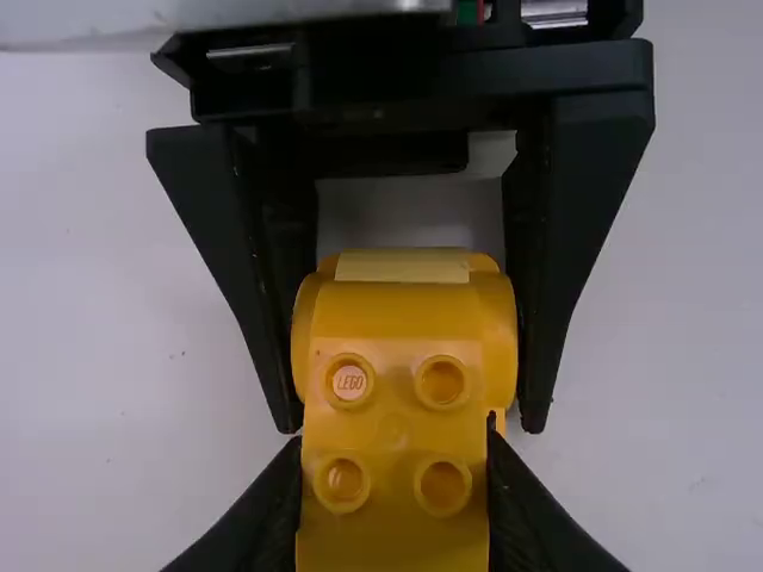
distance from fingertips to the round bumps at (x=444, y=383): 21 mm.
